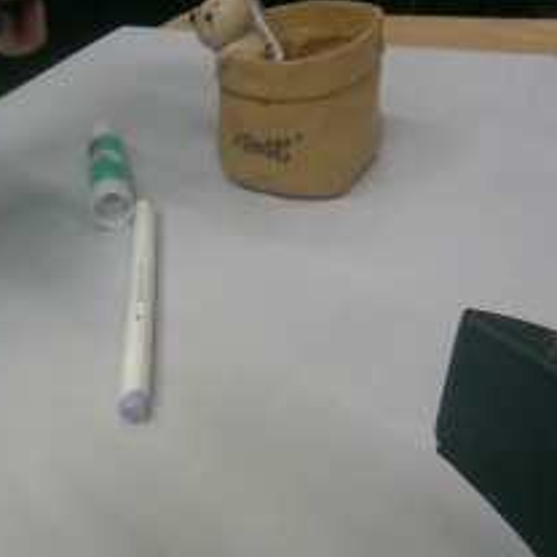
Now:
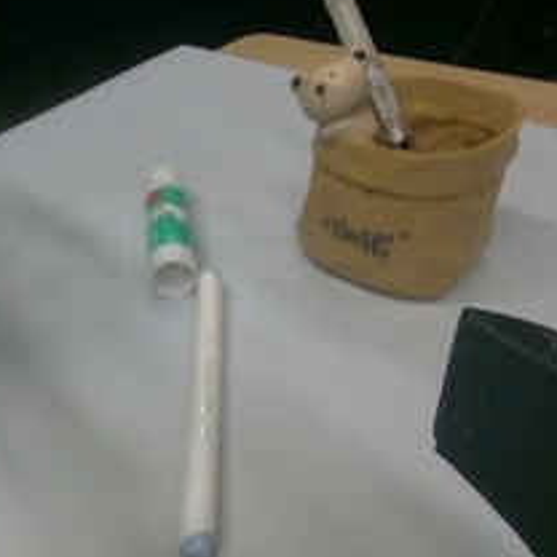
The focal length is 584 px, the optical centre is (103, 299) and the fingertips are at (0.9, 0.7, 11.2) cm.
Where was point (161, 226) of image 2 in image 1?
[99, 167]
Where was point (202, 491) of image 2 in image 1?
[136, 358]
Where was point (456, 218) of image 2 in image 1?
[339, 114]
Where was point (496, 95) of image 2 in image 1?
[364, 8]
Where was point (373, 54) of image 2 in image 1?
out of view
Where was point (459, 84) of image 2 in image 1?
[335, 5]
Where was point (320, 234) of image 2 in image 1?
[233, 152]
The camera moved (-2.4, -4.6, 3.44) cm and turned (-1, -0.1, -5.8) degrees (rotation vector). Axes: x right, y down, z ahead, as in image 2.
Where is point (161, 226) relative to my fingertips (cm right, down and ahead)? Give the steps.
In image 1: (99, 167)
Lens distortion: small
Without the rotation = (99, 167) rotated by (1, 0.1, 5.8) degrees = (114, 157)
Shift in y = 157 - 226 = -69 px
Pixels from centre = 157 - 299 = -142 px
Depth = (focal length * move down - pixels from centre * move ahead) / shift = (584 * (-4.6) - (-142) * 3.44) / (-69) = (-2686.4 - (-488.48)) / (-69) = -2197.92 / (-69) = 31.9 cm
Right of the camera = (x - centre x) * depth / focal length = (161 - 103) * 31.9 / 584 = 3.2 cm
Down from the camera = (y - centre y) * depth / focal length = (226 - 299) * 31.9 / 584 = -4.0 cm
From the fingertips = (right, down, depth) - fingertips = (3.2, -4.0, 31.9) - (0.9, 0.7, 11.2) = (2.3, -4.7, 20.7) cm
Is that point where the fingertips would close? no
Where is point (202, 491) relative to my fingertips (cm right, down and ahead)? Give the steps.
In image 1: (136, 358)
Lens distortion: small
Without the rotation = (136, 358) rotated by (1, 0.1, 5.8) degrees = (131, 351)
Shift in y = 351 - 491 = -140 px
Pixels from centre = 351 - 299 = 52 px
Depth = (focal length * move down - pixels from centre * move ahead) / shift = (584 * (-4.6) - 52 * 3.44) / (-140) = (-2686.4 - 178.88) / (-140) = -2865.28 / (-140) = 20.5 cm
Right of the camera = (x - centre x) * depth / focal length = (202 - 103) * 20.5 / 584 = 3.5 cm
Down from the camera = (y - centre y) * depth / focal length = (491 - 299) * 20.5 / 584 = 6.7 cm
From the fingertips = (right, down, depth) - fingertips = (3.5, 6.7, 20.5) - (0.9, 0.7, 11.2) = (2.6, 6.0, 9.3) cm
Is that point where the fingertips would close? no
